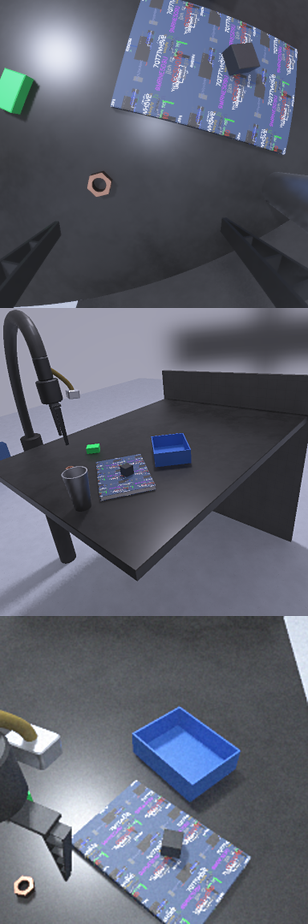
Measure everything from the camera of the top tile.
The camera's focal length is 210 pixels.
Please report the up or down distance, in the wrist camera image, between the gripper's pointing line and the block near [241, 58].

14.0 centimetres up in the wrist view.

How far is the book from the tool's pointing line, up or down, in the wrist camera image?

Should be 12.1 centimetres up.

how much to nudge the hand left or right for the book

6.7 centimetres to the right or so.

What is the remaining forward travel for the fingers to reach the nut?

About 12.1 centimetres.

Looking at the image, is the block near [241, 58] situated on the gripper's left or right?

Confirmed: right.

